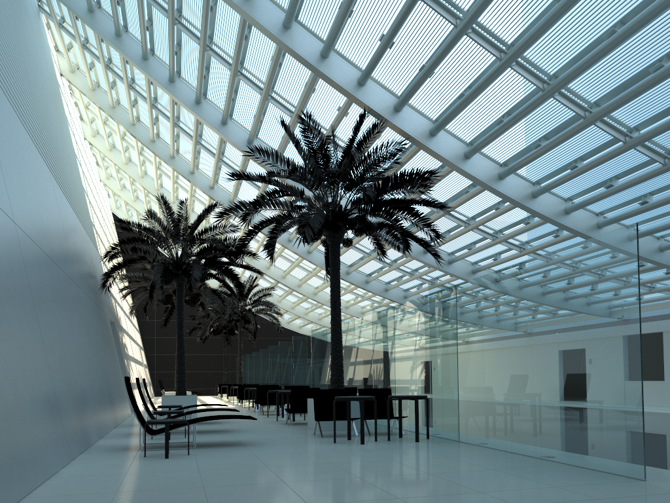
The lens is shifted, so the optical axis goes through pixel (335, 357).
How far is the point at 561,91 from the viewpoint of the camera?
1022 cm

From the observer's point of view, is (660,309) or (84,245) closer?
(84,245)

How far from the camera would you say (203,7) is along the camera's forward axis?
13.0m

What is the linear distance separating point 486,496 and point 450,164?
32.1 ft

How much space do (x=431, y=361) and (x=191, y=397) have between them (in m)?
9.32

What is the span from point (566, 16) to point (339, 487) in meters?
35.1

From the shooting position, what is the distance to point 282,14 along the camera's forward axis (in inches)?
472

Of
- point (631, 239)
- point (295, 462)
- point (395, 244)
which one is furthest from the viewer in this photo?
point (395, 244)

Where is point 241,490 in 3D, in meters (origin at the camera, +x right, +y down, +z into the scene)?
(-0.91, 1.29, 5.52)

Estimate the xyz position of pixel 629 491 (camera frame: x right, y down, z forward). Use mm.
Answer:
(2726, 1236, 5276)

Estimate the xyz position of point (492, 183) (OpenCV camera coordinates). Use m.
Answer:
(3.63, -4.02, 13.17)

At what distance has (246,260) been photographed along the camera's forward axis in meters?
29.9

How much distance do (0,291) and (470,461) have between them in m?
5.83

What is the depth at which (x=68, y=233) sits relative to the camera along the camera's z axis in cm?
1306

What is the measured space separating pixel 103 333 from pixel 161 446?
755 centimetres

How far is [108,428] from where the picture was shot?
12.2 meters

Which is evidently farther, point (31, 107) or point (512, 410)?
point (31, 107)

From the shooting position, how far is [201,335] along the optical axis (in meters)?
37.5

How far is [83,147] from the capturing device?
25.6 m

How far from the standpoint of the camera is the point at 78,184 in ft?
60.9

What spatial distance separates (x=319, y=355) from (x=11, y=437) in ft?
41.7

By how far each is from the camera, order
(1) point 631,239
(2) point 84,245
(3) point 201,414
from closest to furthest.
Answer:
1. (1) point 631,239
2. (2) point 84,245
3. (3) point 201,414

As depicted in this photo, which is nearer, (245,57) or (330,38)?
(330,38)
